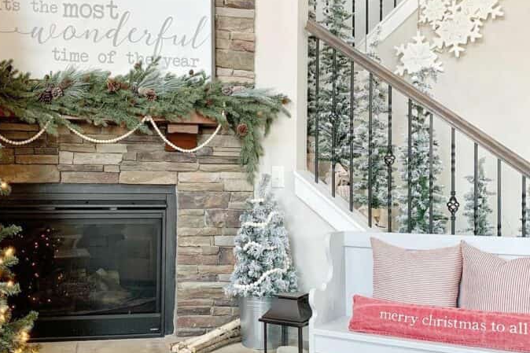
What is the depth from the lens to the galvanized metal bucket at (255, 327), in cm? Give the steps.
Edge pixels: (259, 297), (259, 350)
Actual span parallel to the image plane ≈ 27.1 cm
Apparent span = 350 − 297 = 53 px
Focal length ≈ 550 px
Depth = focal length × actual span / apparent span = 550 × 27.1 / 53 = 281.2 cm
